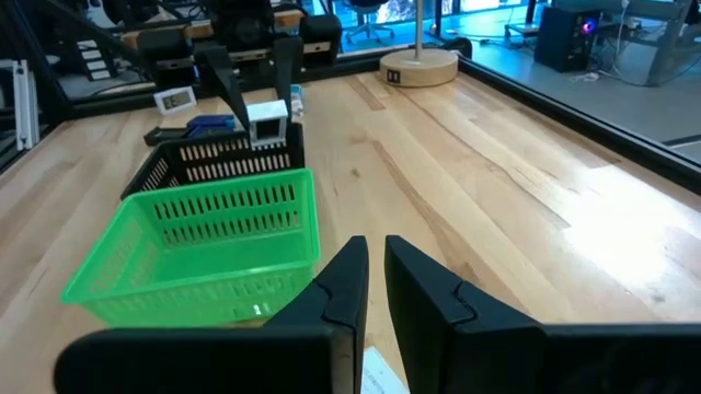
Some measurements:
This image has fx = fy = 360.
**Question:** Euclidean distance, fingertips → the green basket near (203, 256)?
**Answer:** 238 mm

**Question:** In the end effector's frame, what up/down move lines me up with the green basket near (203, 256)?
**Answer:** 100 mm down

